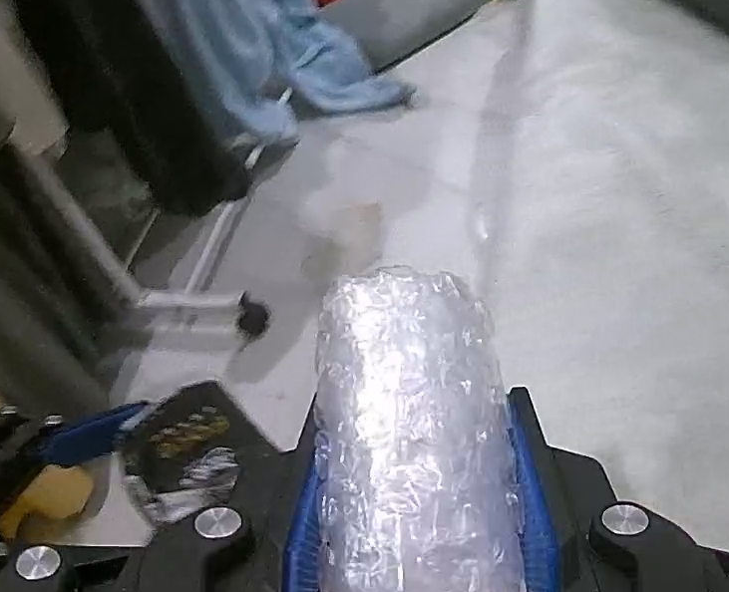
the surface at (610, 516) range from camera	3.0 inches.
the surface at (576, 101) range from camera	13.7 inches.
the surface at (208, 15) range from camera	36.8 inches.
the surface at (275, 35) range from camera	44.6 inches.
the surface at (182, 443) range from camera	8.8 inches.
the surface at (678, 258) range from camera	9.7 inches.
